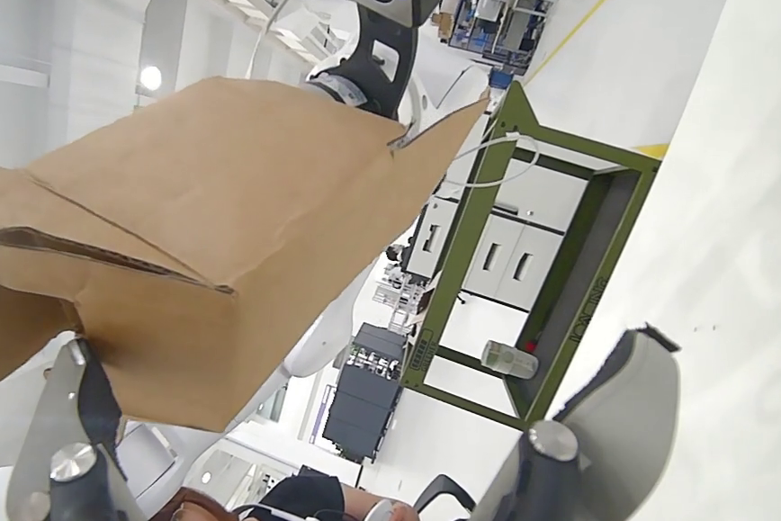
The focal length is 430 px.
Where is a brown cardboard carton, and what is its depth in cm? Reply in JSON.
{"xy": [199, 229], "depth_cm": 10.9}
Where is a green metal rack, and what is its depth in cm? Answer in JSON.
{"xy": [615, 193], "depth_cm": 97.1}
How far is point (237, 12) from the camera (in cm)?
447.4
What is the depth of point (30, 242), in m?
0.100
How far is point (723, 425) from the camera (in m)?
0.297
